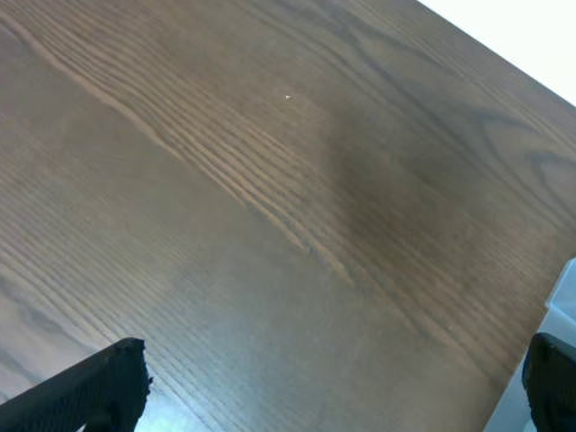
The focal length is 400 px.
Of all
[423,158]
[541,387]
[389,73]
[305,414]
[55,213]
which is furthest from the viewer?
[389,73]

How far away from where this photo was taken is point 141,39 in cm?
46.5

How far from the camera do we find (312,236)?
16.03 inches

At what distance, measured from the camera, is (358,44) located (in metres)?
0.477

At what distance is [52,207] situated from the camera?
15.98 inches

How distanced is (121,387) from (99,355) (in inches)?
0.40

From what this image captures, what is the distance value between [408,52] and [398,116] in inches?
3.61

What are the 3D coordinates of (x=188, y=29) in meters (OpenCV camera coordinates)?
(-0.115, -0.217, 0.472)

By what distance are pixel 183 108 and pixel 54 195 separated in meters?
0.154

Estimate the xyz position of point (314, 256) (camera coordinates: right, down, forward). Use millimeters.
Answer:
(28, 41, 402)

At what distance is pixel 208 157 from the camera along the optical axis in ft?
1.401

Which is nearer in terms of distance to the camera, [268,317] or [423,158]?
[268,317]

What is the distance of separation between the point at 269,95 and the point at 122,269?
0.785 ft

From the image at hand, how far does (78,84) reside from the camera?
17.51 inches

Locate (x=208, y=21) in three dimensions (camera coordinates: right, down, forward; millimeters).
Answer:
(-92, -230, 477)

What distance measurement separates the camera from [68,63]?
0.451 meters

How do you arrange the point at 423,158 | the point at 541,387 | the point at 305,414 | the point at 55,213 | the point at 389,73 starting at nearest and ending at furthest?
the point at 541,387 < the point at 305,414 < the point at 55,213 < the point at 423,158 < the point at 389,73

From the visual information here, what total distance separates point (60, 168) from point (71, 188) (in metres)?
0.024

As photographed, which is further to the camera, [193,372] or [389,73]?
[389,73]

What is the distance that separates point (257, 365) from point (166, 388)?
0.269 ft

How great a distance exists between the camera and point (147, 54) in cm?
46.0

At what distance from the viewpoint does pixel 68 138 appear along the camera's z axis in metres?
0.427

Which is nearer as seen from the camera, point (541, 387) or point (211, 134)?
point (541, 387)
